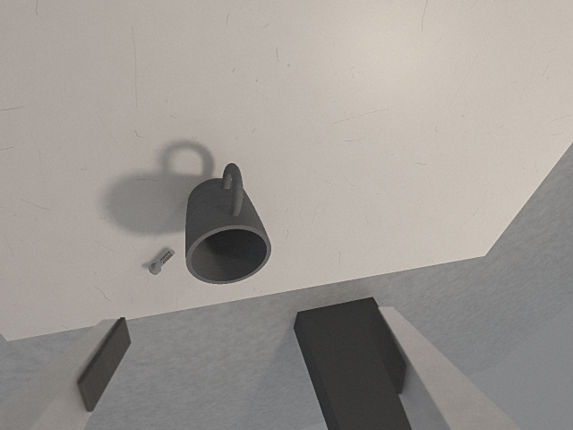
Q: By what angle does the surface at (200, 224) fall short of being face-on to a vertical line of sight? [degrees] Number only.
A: 88
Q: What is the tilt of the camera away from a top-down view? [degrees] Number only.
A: 45
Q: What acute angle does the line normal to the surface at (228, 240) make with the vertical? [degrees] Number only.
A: 84
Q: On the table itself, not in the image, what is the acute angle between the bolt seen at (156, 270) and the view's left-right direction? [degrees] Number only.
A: 42
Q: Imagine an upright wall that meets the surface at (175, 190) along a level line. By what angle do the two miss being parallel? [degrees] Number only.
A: 90
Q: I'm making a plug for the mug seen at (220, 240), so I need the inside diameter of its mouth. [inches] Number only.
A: 3
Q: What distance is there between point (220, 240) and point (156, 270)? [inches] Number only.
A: 4
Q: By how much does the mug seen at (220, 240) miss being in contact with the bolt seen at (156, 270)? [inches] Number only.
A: 2
